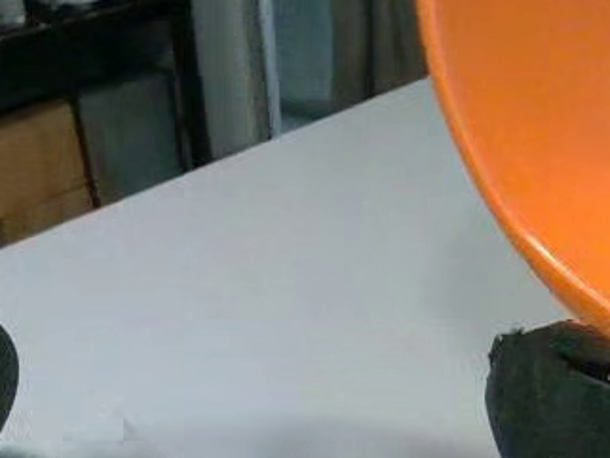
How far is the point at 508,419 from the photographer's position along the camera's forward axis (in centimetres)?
9.8

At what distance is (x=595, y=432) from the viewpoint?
8.1 centimetres

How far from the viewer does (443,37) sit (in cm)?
17.0

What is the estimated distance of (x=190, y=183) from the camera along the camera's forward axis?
659 millimetres

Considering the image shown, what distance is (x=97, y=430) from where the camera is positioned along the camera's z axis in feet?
1.137

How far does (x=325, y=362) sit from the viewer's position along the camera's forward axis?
392mm

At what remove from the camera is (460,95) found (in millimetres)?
165

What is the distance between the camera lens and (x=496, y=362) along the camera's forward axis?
4.14 inches

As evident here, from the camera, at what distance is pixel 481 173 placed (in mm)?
154
